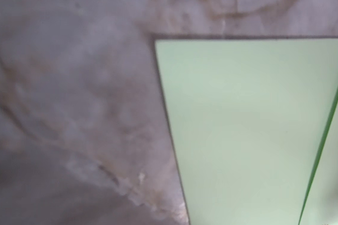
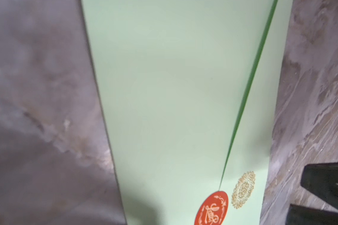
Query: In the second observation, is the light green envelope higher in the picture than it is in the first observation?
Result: yes
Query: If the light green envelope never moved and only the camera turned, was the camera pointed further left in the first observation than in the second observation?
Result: yes
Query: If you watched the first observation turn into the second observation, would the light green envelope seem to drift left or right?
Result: left
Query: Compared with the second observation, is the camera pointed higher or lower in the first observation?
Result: higher
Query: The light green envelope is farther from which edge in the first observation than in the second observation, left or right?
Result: left
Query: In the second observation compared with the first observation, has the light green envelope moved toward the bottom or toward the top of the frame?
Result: toward the top
